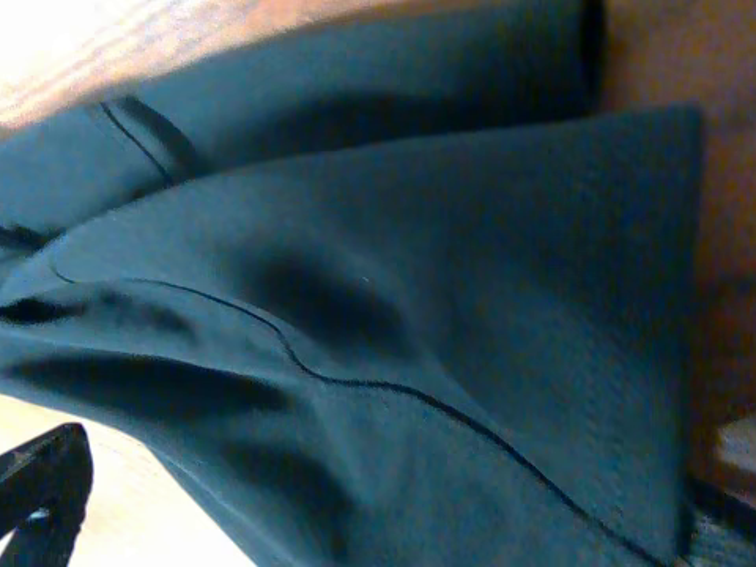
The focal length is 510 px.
Prompt: Along the approach direction, how far is the black fabric seen at (317, 260) past the fingertips?
Response: About 28 millimetres.

Prompt: By how much, and which way, is the black fabric seen at (317, 260) off to the side of the gripper?
Response: Left 5 millimetres.

Prompt: Homework: given the wrist camera view, must the robot's hand move up or down to point directly at the black fabric seen at (317, 260)?
Response: Up.

